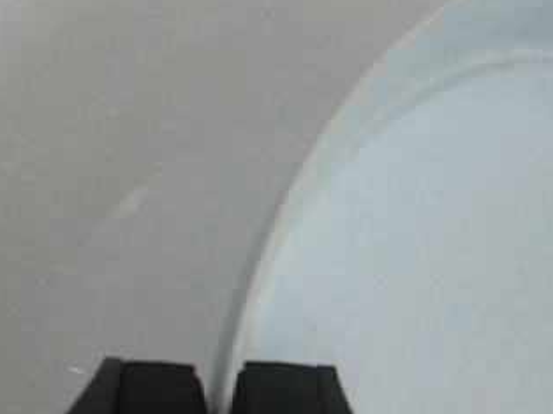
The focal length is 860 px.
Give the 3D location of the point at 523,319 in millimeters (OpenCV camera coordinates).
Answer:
(43, 20, 155)

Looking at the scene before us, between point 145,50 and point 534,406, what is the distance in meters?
0.117

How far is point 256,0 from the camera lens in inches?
8.62

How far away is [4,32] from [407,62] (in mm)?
97

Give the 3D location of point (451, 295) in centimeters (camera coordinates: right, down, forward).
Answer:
(3.0, 1.5, 14.9)

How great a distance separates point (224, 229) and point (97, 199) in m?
0.031

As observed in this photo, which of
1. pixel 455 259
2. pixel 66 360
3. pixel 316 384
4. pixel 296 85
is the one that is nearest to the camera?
pixel 316 384

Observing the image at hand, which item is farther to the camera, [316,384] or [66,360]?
[66,360]

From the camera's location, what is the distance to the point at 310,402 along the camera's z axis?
10.6 cm

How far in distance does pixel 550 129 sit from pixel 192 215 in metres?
0.083

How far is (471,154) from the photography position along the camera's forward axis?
0.503 feet

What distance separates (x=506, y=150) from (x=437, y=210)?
19mm

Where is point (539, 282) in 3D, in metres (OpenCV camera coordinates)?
(0.047, 0.014, 0.158)

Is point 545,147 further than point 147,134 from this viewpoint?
No

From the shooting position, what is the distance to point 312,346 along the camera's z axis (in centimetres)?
13.7

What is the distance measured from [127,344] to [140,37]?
0.073 metres

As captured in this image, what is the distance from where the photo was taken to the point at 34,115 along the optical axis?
194 millimetres

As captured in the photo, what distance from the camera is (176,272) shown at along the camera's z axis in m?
0.202

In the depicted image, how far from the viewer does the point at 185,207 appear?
205mm

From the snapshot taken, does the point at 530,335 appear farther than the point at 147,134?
No

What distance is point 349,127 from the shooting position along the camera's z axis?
5.55 inches

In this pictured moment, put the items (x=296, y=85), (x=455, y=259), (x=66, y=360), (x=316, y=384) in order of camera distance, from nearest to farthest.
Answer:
(x=316, y=384) → (x=455, y=259) → (x=66, y=360) → (x=296, y=85)

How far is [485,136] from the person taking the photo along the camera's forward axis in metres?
0.155
